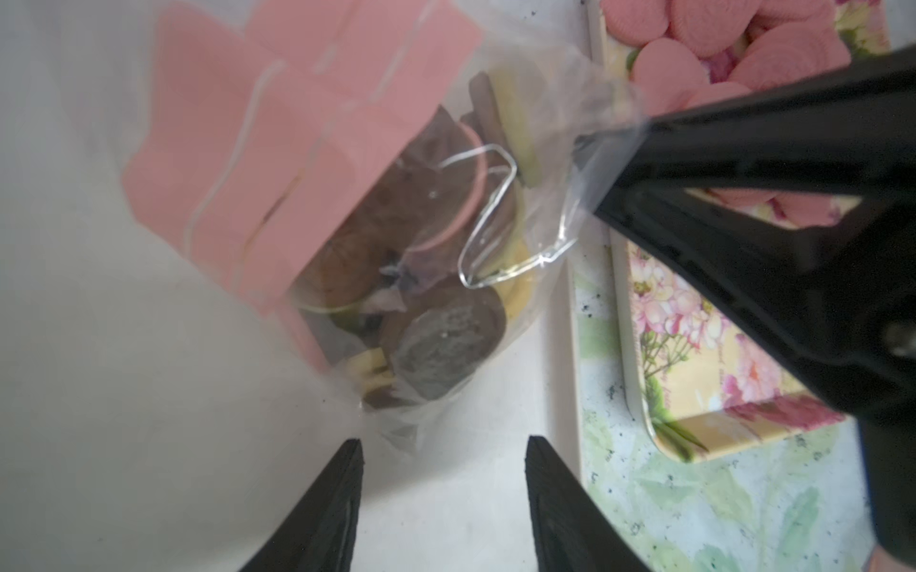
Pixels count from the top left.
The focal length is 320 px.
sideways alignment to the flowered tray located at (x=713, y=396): right by 130 millimetres
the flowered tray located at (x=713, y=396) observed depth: 157 millimetres
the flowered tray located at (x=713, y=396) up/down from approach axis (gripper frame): down by 32 millimetres
